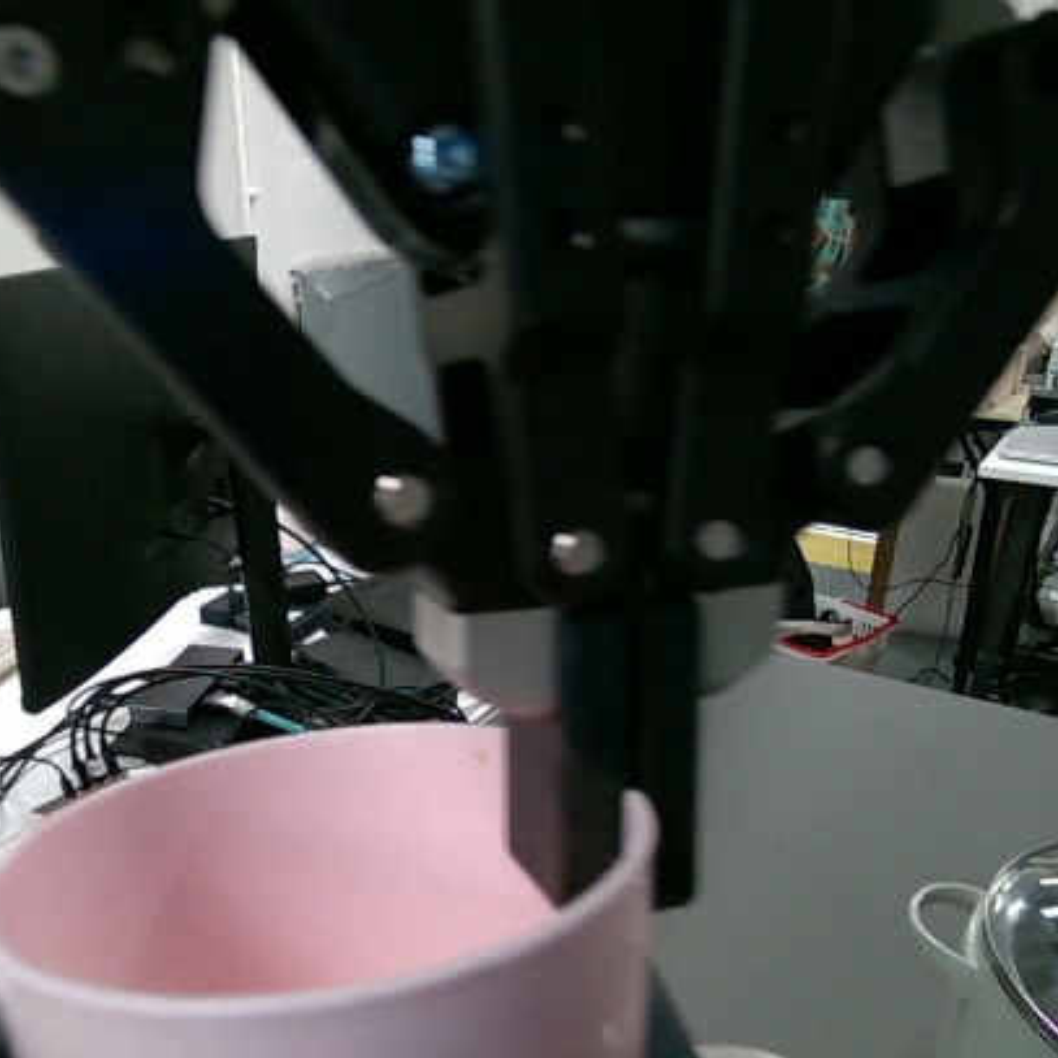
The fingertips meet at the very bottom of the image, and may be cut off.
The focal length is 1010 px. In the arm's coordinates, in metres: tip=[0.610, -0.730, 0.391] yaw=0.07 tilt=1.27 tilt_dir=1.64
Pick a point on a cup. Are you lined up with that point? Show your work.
Cup: at (300, 1012)
Going straight down, the gripper lands at: (340, 1015)
Gap right in the image ≈ 0.003 m
Gap up in the image ≈ -0.062 m
Image right, in the arm's axes = (cos(yaw), sin(yaw)) = (cos(0.07), sin(0.07)) = (0.998, 0.070)
Image up, in the arm's axes = (-sin(yaw), cos(yaw)) = (-0.070, 0.998)
Move = gap right * image right + gap up * image up = 0.003 * (0.998, 0.070) + (-0.062) * (-0.070, 0.998) = (0.007, -0.062) m
New position = tip + move = (0.610, -0.730) + (0.007, -0.062) = (0.617, -0.792) m
Length of the move = sqrt(0.007^2 + (-0.062)^2) = 0.062 m
Lined up (within 0.02 m)? 0.062 >= 0.02, so no
